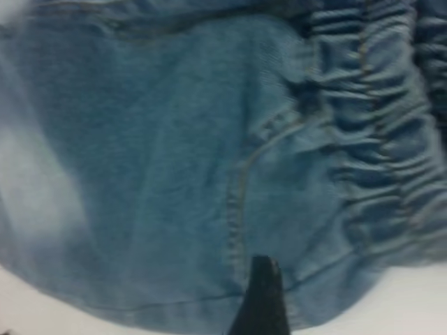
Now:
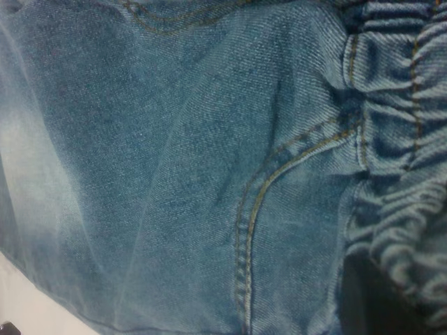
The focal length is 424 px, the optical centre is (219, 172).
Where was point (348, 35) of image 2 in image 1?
[300, 39]
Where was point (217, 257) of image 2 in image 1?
[210, 231]
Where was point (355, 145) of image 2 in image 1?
[317, 126]
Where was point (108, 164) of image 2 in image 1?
[104, 163]
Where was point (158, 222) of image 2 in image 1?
[155, 208]
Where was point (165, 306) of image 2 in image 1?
[168, 281]
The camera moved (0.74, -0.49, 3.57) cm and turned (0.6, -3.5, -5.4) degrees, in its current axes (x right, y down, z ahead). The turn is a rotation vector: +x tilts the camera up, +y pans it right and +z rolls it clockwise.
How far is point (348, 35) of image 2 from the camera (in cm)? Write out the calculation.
In image 1: (300, 39)
Lens distortion: small
With the camera's turn undone = (300, 39) rotated by (-0.6, 3.5, 5.4) degrees = (339, 51)
Shift in y = 51 - 35 = 16 px
Pixels from centre = 51 - 172 = -121 px
Depth = (focal length · move down - pixels from centre · move ahead) / shift = (424 · (-0.49) - (-121) · 3.57) / 16 = (-207.76 - (-431.97)) / 16 = 224.21 / 16 = 14.0 cm
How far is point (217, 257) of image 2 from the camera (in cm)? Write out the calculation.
In image 1: (210, 231)
Lens distortion: small
With the camera's turn undone = (210, 231) rotated by (-0.6, 3.5, 5.4) degrees = (230, 236)
Shift in y = 236 - 257 = -21 px
Pixels from centre = 236 - 172 = 64 px
Depth = (focal length · move down - pixels from centre · move ahead) / shift = (424 · (-0.49) - 64 · 3.57) / (-21) = (-207.76 - 228.48) / (-21) = -436.24 / (-21) = 20.8 cm
